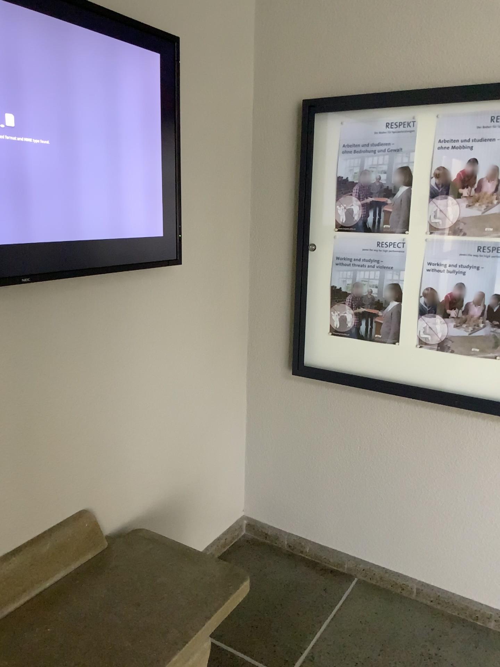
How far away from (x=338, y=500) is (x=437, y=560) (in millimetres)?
461

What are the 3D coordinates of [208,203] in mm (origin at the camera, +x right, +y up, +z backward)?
(-162, 491, -2211)

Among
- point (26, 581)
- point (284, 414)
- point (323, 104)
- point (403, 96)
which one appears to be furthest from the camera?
point (284, 414)

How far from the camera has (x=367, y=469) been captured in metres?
2.37

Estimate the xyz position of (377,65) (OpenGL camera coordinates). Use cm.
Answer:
(47, 96, -204)

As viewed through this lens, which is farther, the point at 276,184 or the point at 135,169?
the point at 276,184

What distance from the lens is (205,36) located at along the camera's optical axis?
2.04 meters

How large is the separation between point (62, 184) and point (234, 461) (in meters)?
1.59

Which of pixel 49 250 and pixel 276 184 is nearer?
pixel 49 250

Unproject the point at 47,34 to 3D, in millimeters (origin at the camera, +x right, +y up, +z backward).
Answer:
(-510, 737, -1396)

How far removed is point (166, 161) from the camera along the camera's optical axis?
1.87 metres

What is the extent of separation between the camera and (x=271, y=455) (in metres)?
2.63

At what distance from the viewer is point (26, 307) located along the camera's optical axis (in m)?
1.54

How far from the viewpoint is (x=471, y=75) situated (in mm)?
1873

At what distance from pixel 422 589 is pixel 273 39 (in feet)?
7.68

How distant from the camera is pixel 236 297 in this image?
2469 mm

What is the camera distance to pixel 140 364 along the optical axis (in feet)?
6.53

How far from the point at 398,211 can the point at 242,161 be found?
0.70 meters

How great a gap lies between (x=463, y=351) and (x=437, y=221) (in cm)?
49

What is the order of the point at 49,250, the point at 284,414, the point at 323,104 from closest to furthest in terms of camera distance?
1. the point at 49,250
2. the point at 323,104
3. the point at 284,414

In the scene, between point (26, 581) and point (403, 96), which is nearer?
point (26, 581)

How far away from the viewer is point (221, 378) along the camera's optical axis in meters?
2.46

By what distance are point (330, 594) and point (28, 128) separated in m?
2.05
